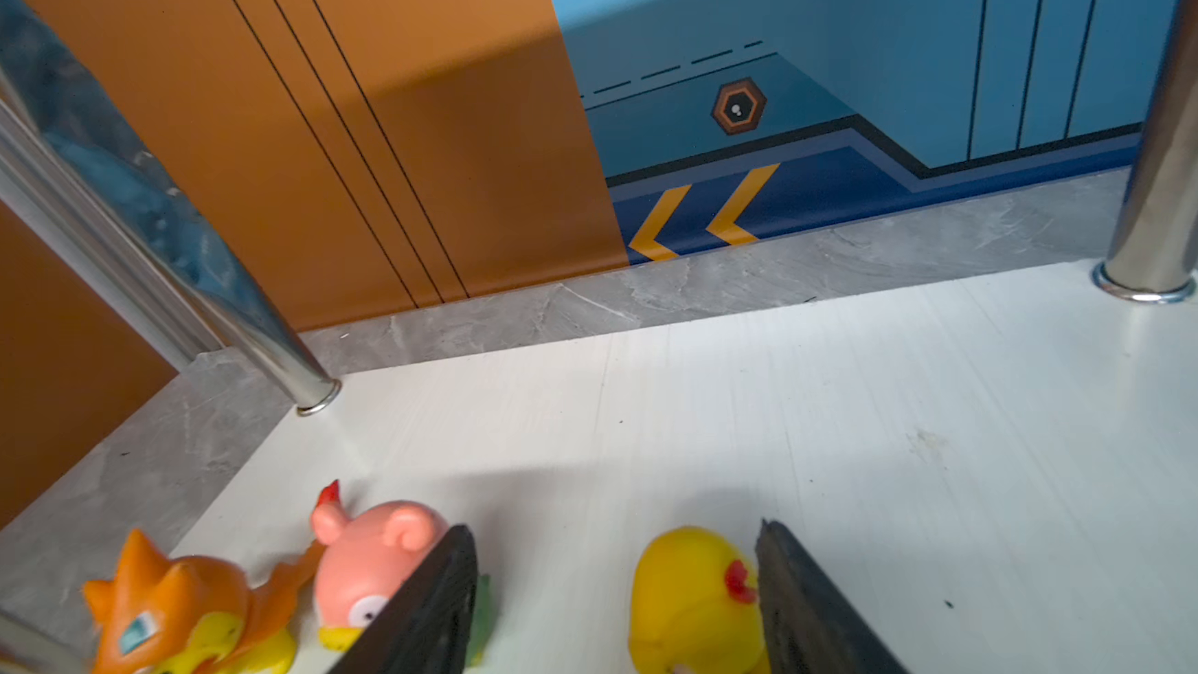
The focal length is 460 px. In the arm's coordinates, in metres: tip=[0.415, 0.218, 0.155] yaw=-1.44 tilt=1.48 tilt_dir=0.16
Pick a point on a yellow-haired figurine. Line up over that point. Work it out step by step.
Yellow-haired figurine: at (696, 623)
Spot straight below the gripper: (649, 621)
Gap right in the picture ≈ 0.011 m
Gap up in the picture ≈ -0.002 m
Picture right, in the arm's axes = (cos(yaw), sin(yaw)) = (cos(-1.44), sin(-1.44)) = (0.130, -0.991)
Picture up, in the arm's axes = (-sin(yaw), cos(yaw)) = (0.991, 0.130)
Move = gap right × picture right + gap up × picture up = 0.011 × (0.130, -0.991) + (-0.002) × (0.991, 0.130) = (-0.001, -0.011) m
Target = tip + move = (0.415, 0.218) + (-0.001, -0.011) = (0.414, 0.207) m
Length of the move = √((-0.001)² + (-0.011)²) = 0.011 m
Lined up to begin with (within 0.02 m)? 0.011 < 0.02, so yes
